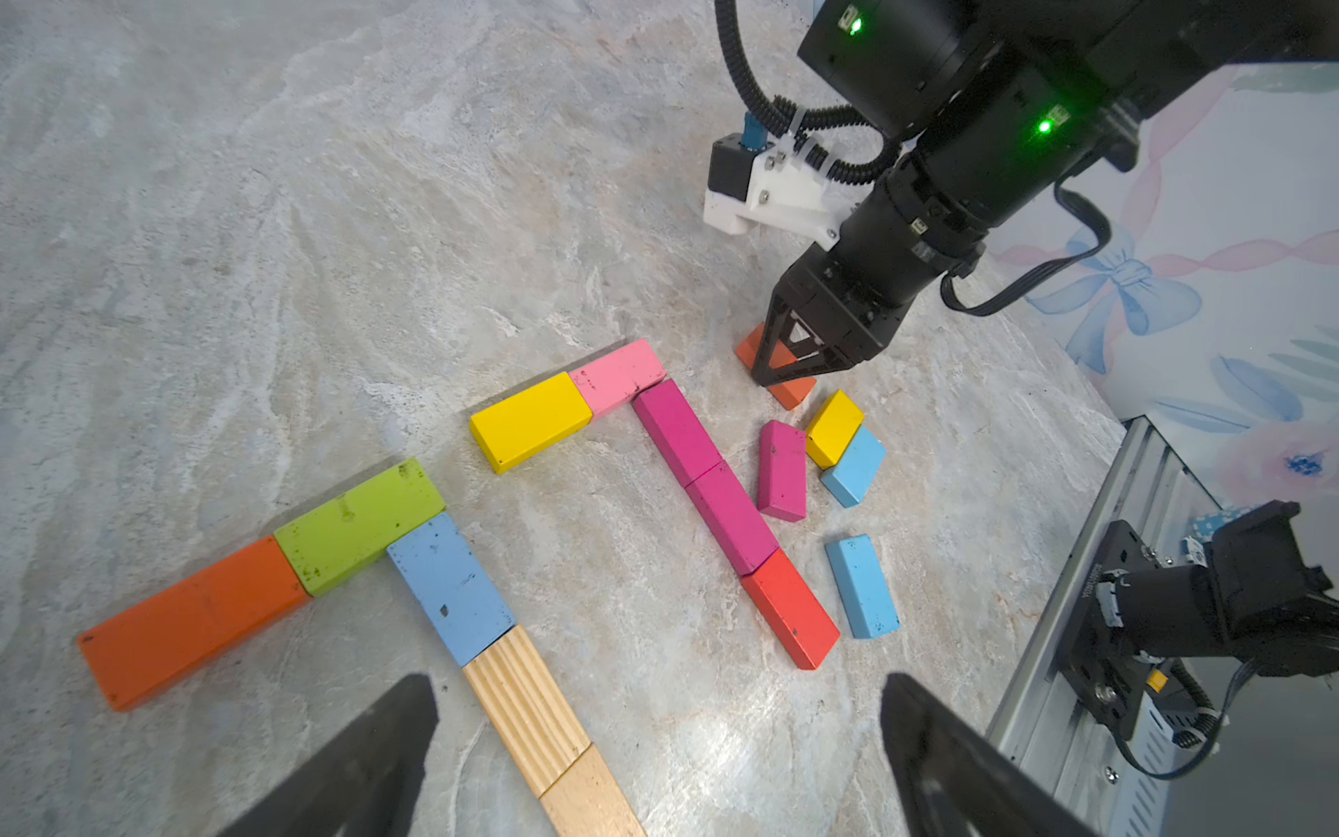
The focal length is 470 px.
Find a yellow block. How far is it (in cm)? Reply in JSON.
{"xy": [541, 413], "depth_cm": 25.0}
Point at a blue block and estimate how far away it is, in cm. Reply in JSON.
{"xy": [453, 588], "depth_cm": 20.5}
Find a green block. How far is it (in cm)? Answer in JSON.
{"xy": [341, 536], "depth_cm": 19.7}
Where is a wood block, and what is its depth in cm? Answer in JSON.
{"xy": [197, 620], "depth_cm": 17.2}
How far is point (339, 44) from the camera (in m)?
0.306
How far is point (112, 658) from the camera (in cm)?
16.0
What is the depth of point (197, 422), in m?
0.204
